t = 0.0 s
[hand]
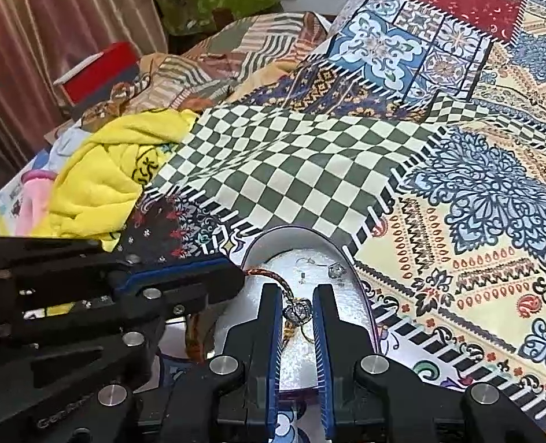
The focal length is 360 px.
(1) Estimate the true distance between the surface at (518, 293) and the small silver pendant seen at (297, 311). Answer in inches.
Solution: About 4.8 in.
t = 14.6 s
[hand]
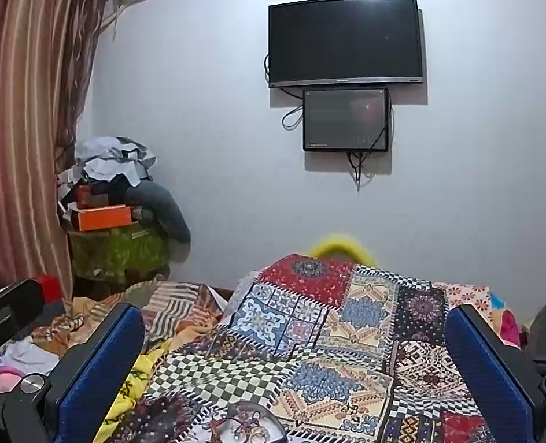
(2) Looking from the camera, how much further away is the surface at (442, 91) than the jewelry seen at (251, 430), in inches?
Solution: That's about 37.8 in.
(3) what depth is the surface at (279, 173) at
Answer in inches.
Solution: That's 69.7 in.
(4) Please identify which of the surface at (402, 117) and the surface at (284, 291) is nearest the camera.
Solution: It looks like the surface at (284, 291) is nearer.
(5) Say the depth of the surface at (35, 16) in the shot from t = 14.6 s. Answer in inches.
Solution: Approximately 60.2 in.
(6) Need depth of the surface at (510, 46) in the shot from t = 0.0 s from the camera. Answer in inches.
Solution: Depth: 15.9 in.
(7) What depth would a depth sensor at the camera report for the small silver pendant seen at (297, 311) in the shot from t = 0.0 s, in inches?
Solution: 7.4 in from the camera.
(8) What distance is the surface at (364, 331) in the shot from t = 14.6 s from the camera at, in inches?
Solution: Looks like 32.6 in.
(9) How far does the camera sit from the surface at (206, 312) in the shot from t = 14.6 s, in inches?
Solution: The depth is 49.1 in.
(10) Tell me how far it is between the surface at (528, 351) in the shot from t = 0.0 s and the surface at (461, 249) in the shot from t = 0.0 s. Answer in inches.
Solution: Around 2.9 in.
